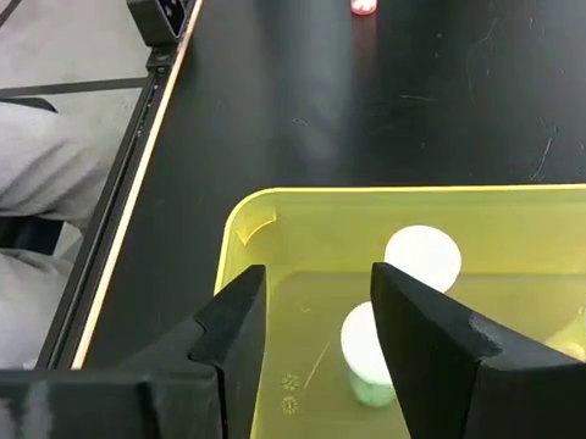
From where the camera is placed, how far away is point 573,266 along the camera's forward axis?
0.618 ft

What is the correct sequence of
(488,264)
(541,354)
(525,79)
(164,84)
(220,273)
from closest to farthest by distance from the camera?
(541,354) → (220,273) → (488,264) → (525,79) → (164,84)

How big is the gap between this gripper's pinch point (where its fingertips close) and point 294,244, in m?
0.08

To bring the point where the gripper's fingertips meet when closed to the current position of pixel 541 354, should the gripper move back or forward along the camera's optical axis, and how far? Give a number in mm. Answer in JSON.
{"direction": "back", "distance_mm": 48}

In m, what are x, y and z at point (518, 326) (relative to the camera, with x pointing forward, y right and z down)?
(0.180, 0.102, 0.048)

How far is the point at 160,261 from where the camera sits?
217 mm

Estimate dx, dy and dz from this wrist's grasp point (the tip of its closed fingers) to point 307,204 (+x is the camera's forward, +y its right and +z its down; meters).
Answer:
(0.059, -0.004, -0.024)

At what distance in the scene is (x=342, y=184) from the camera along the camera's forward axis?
0.770 feet

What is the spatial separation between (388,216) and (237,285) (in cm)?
9.8

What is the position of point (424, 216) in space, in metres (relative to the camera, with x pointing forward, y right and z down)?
(0.168, 0.055, -0.001)

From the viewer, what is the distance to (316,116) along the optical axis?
26.8 centimetres

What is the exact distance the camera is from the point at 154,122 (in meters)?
0.28

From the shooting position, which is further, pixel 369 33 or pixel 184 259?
pixel 369 33

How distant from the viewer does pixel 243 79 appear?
29.6cm

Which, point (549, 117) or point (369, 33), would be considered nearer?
point (549, 117)

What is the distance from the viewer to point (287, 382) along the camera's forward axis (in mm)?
176

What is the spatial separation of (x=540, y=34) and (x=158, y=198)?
297 mm

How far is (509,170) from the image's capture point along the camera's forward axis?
0.23 metres

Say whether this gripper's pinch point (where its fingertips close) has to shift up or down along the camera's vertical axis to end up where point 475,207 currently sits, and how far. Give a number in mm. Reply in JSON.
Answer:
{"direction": "up", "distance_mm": 22}

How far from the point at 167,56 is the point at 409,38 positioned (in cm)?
19.1

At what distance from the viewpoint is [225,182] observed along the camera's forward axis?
0.24 meters

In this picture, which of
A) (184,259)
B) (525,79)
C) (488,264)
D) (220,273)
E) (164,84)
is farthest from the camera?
(164,84)

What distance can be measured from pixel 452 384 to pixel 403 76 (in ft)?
0.84

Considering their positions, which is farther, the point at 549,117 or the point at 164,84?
the point at 164,84

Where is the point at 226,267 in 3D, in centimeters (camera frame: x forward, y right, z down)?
(15.0, -2.5, 1.8)

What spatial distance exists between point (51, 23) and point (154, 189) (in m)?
2.30

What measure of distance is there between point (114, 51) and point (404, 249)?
79.01 inches
